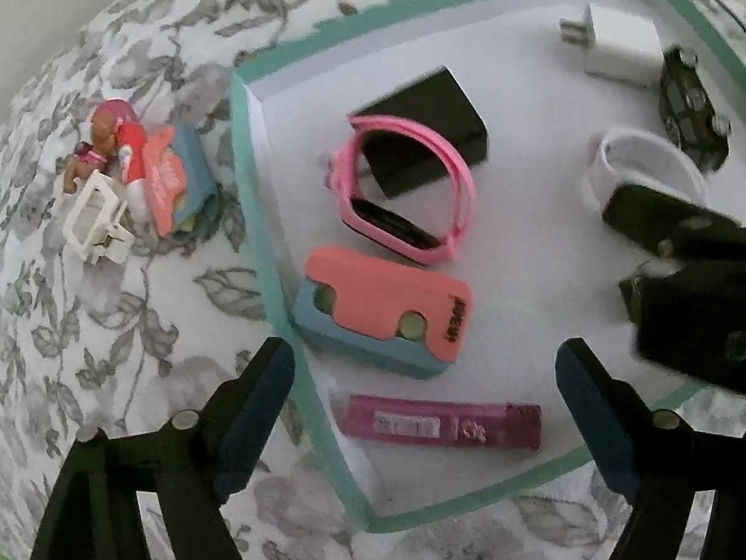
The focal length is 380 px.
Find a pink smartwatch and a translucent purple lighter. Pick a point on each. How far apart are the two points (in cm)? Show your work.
Pink smartwatch: pixel (391, 230), depth ≈ 15.1 cm
Translucent purple lighter: pixel (370, 417), depth ≈ 14.2 cm
Offset in the image plane ≈ 7.6 cm
Depth offset = 15.1 - 14.2 = 0.9 cm
Total distance = √(offset in the image plane² + depth offset²) = √(7.6² + 0.9²) = 7.7 cm
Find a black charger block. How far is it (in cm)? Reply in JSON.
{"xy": [436, 102], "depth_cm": 15.5}
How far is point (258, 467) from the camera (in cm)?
14.9
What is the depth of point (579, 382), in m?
0.092
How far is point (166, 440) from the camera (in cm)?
6.1
